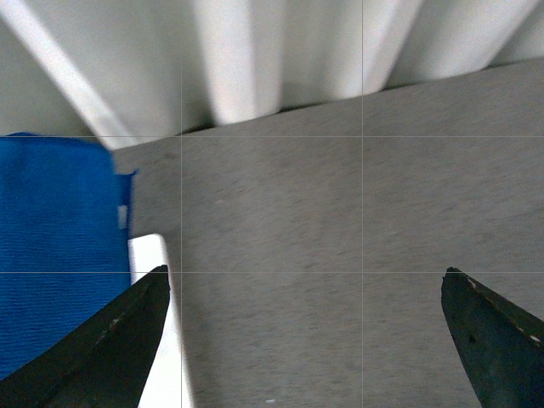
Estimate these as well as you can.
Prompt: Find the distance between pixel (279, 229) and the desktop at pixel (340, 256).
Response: about 75 millimetres

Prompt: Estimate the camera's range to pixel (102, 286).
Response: about 244 millimetres

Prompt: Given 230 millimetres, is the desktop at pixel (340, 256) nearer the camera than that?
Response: no

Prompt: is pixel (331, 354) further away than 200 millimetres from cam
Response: yes

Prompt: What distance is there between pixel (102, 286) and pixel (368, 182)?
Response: about 312 millimetres

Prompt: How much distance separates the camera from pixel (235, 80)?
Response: about 357 millimetres

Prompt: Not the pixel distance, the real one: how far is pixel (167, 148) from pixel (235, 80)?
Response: about 133 millimetres

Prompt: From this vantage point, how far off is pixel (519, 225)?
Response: about 402 millimetres

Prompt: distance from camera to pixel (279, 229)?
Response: about 389 millimetres

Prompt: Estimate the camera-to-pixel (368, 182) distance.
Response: about 419 millimetres

